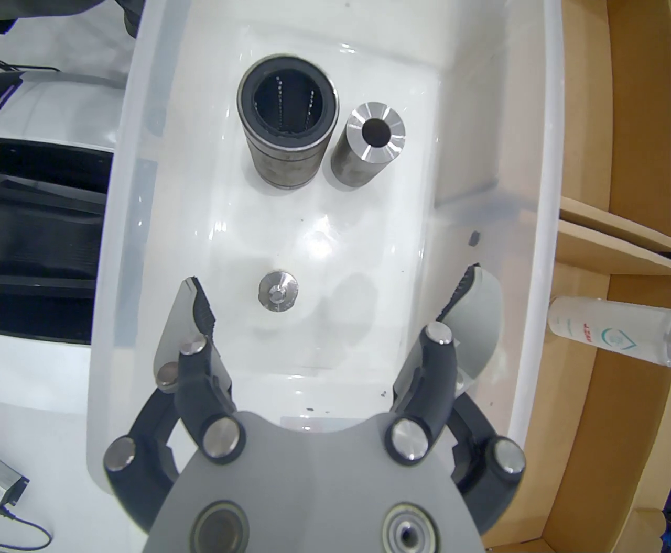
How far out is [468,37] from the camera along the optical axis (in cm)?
17.0

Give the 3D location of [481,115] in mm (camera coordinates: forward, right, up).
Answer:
(162, 106, 103)

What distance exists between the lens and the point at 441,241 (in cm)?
19.7

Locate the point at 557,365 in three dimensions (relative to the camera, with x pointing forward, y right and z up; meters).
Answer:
(0.233, 0.231, -0.098)

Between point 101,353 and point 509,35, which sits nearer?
point 101,353

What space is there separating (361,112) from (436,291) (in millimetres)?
138

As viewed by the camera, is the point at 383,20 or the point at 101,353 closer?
the point at 101,353

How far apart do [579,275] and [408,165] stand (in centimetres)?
20.9

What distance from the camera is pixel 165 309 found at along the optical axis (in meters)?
0.183

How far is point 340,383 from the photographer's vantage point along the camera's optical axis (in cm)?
20.6

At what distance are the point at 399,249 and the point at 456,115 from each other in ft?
0.374

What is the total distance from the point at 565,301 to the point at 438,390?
0.771ft

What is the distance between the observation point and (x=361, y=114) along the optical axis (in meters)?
0.148

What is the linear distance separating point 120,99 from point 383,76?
43.7cm

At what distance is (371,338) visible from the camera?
0.208m

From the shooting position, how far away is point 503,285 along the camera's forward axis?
13.3 centimetres

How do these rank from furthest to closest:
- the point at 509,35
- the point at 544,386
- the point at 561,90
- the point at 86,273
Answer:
the point at 86,273 > the point at 544,386 > the point at 509,35 > the point at 561,90

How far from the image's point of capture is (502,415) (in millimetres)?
122

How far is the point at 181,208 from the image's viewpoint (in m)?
0.182

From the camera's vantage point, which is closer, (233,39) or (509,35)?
(509,35)

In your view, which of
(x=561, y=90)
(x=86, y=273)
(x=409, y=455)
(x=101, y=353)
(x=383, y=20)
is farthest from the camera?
(x=86, y=273)

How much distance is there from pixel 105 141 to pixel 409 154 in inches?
17.85

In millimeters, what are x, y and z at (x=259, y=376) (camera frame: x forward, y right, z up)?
(196, -53, -86)
